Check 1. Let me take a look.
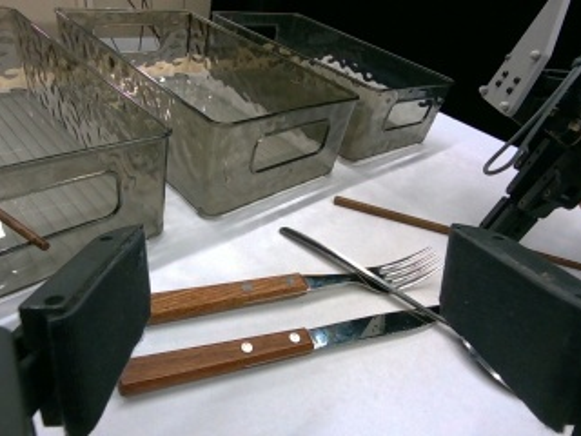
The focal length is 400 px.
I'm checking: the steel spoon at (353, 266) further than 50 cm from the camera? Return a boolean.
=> False
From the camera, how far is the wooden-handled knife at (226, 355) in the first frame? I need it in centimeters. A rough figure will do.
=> 19 cm or so.
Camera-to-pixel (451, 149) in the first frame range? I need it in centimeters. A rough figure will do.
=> It's 49 cm away.
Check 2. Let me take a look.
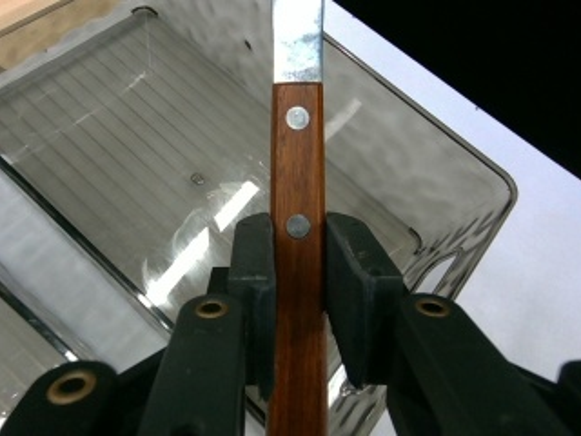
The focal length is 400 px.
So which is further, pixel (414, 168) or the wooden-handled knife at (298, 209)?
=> Pixel (414, 168), I'd say.
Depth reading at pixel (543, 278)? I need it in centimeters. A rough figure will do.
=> 27 cm.
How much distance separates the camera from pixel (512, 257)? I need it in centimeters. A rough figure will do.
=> 27 cm from the camera.
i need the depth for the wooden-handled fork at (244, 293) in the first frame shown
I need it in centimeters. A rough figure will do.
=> About 22 cm from the camera.
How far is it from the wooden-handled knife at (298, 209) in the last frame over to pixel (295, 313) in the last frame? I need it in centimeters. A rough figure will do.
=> About 2 cm.
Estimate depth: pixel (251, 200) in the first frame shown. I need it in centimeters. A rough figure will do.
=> Roughly 31 cm from the viewpoint.
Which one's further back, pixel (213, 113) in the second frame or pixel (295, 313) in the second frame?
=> Pixel (213, 113) in the second frame is further away.
